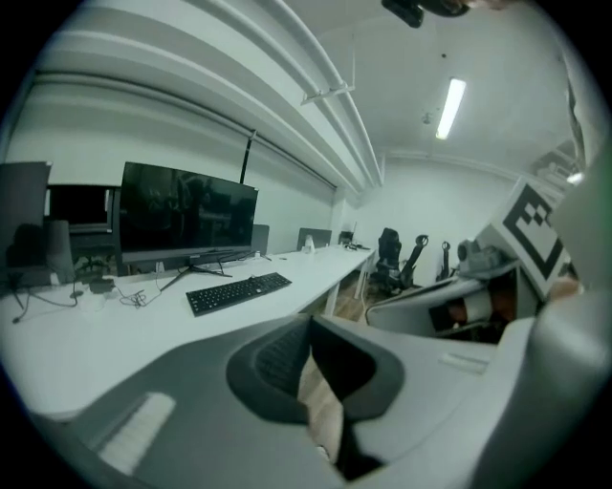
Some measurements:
Is point [377, 158] or is the keyboard located at [237, 290] the farther one from the camera? Point [377, 158]
Is point [251, 155] or is point [339, 229] the farther one from the camera? Point [339, 229]
Is point [227, 187] or is point [363, 122] the farther one from the camera? Point [363, 122]
Say how far point [227, 187] is from the keyboard located at [237, 290]. Approx. 48 cm
Tell me the distance from the viewpoint to point [372, 222]. Approx. 310 cm
